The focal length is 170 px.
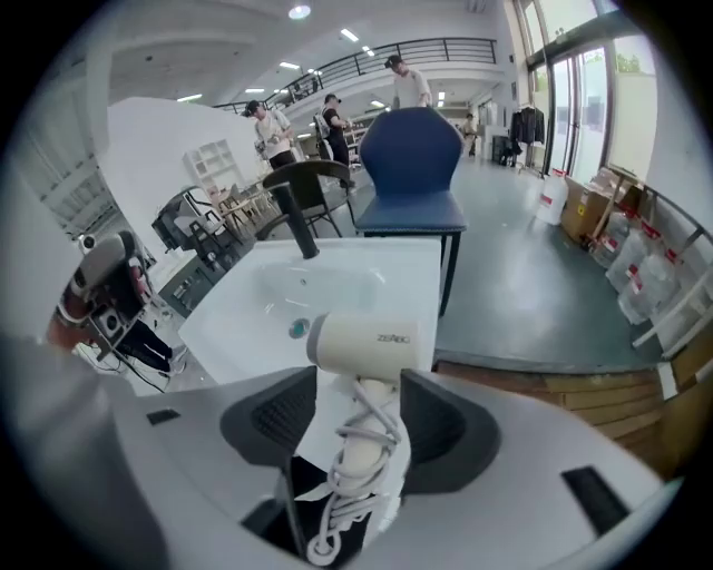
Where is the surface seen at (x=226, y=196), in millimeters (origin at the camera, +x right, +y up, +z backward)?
(-2323, 1592, -2288)

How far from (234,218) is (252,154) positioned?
1718 millimetres

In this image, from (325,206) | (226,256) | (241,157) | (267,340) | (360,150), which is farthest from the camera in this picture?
(241,157)

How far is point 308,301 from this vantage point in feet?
1.369

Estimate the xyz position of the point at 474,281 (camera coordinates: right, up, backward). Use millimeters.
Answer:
(658, 34, -852)

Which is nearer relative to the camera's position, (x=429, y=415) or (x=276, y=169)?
(x=429, y=415)

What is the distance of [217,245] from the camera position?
5.877 ft

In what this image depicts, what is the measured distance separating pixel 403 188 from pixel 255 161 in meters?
4.054

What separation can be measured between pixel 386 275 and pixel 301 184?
77.0 cm

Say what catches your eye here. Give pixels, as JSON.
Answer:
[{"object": "cream plastic hair dryer", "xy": [367, 341]}]

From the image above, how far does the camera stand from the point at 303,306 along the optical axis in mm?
422

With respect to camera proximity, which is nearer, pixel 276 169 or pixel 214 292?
pixel 214 292

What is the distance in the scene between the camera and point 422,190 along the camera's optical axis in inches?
26.97

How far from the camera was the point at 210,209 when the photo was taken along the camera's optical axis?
166.4 centimetres

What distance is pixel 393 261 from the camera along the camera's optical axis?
1.061 feet

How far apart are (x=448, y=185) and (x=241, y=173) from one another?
424.6cm

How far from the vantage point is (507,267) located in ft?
2.821

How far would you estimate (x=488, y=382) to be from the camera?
54.1 cm
